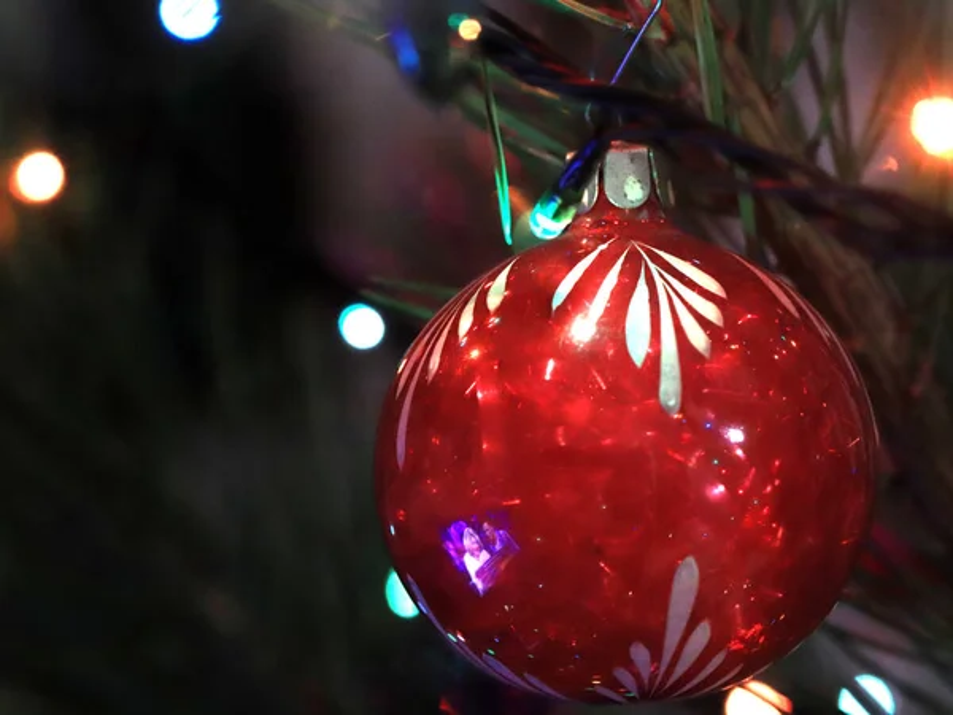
Give me the depth of the red christmas ornament at column 625, row 463.
=> 0.163 m
How wide is the ornament cap at column 628, row 181, for grasping purposes?
=> 0.012 m
Would you say the red christmas ornament at column 625, row 463 is wider than 0.1 m?
=> no
Please estimate how far the red christmas ornament at column 625, row 463 lies from the ornament cap at column 628, row 181.
=> 0.048 m
